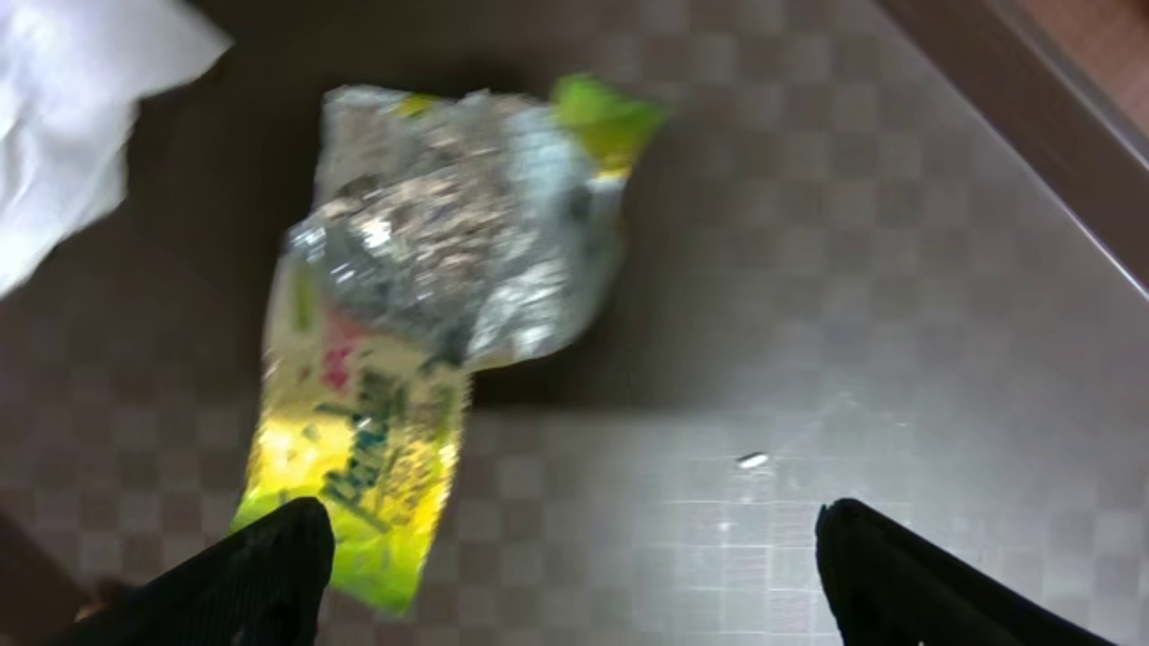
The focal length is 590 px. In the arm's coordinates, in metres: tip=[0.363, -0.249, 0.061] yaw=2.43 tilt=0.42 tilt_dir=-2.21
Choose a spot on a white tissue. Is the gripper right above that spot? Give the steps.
White tissue: pixel (94, 52)
Going straight down, the gripper lands at: (582, 438)
Gap right in the picture ≈ -0.122 m
Gap up in the picture ≈ 0.098 m
Picture right, in the arm's axes = (cos(yaw), sin(yaw)) = (cos(2.43), sin(2.43)) = (-0.757, 0.653)
Picture up, in the arm's axes = (-sin(yaw), cos(yaw)) = (-0.653, -0.757)
Move = gap right × picture right + gap up × picture up = -0.122 × (-0.757, 0.653) + 0.098 × (-0.653, -0.757) = (0.028, -0.154) m
Goal = tip + move = (0.363, -0.249) + (0.028, -0.154) = (0.391, -0.403) m
Length of the move = √(0.028² + (-0.154)²) = 0.157 m
Lined up (within 0.02 m)? 0.157 ≥ 0.02, so no
